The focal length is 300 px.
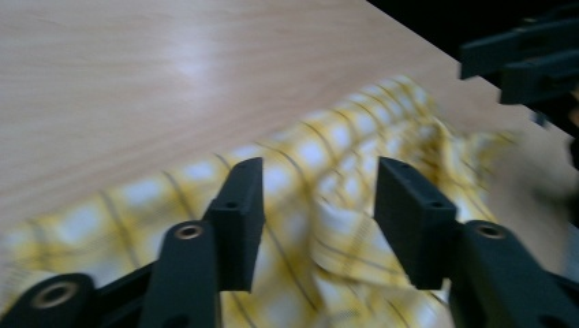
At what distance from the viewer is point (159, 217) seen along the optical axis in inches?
5.55

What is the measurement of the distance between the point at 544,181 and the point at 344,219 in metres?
0.294

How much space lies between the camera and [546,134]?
40.1 centimetres

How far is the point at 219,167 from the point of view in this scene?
165 millimetres

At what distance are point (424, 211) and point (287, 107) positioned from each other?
0.207 m

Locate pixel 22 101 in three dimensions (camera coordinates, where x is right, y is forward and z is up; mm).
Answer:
(-170, 187, 40)

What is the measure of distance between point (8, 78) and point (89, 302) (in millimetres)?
220

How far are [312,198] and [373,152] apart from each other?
0.237ft

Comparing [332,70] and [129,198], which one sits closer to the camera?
[129,198]

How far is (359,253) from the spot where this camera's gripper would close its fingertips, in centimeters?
6.8

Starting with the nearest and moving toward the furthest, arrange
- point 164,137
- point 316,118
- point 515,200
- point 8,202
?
point 8,202, point 164,137, point 316,118, point 515,200

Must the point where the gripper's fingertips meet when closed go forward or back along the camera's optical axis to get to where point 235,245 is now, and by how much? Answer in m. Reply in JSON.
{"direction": "back", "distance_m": 0.040}

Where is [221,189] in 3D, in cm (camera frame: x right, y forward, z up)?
(-1.9, 8.3, -0.7)

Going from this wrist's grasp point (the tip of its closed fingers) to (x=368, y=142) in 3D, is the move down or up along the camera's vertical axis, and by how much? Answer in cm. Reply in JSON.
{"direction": "up", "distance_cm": 2.4}

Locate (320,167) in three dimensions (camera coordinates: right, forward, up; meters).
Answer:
(0.020, 0.199, -0.002)

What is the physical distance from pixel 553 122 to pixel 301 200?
469 mm

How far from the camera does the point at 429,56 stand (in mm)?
454

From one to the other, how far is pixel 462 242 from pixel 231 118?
0.196m

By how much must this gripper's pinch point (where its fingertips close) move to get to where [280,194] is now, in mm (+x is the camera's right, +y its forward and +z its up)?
(-15, 62, -11)

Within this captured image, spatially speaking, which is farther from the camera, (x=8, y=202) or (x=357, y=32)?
(x=357, y=32)

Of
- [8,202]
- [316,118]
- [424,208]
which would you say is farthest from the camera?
[316,118]

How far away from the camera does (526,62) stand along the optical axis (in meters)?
0.166

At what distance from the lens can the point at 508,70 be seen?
16.8 centimetres

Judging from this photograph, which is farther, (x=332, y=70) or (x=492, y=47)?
(x=332, y=70)

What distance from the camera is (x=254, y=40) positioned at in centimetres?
32.5

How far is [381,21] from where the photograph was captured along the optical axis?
19.41 inches

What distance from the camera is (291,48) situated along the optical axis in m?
0.338
